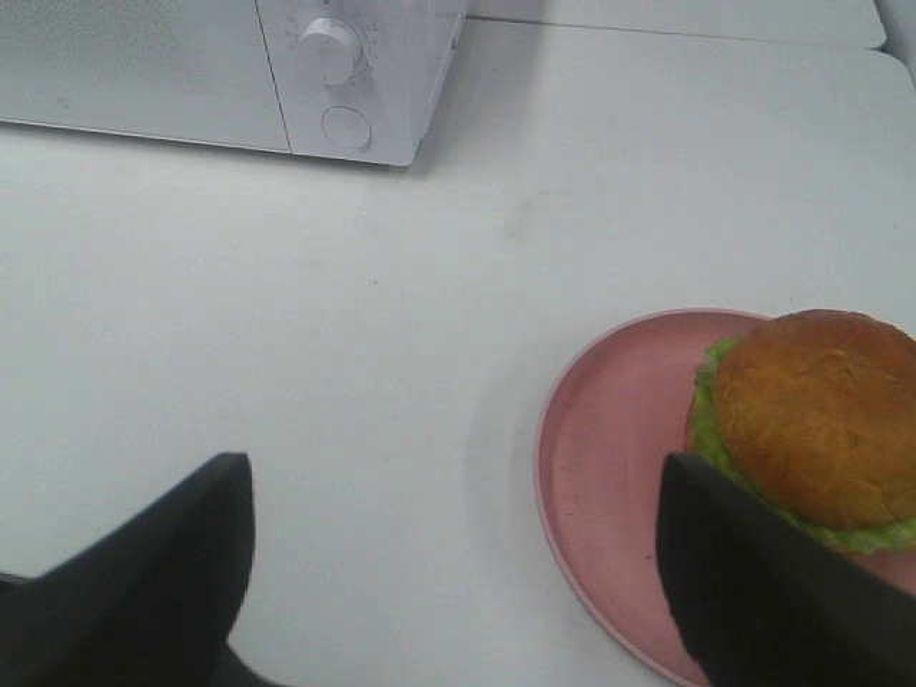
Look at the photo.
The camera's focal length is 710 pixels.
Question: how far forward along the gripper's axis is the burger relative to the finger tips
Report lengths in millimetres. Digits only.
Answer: 122

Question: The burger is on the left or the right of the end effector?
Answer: right

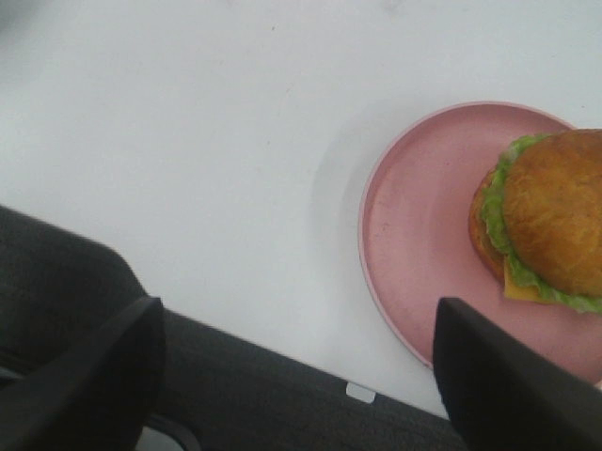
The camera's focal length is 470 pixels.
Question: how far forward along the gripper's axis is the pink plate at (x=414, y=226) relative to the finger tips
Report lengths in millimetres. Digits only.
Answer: 205

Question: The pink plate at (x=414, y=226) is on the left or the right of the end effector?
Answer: right

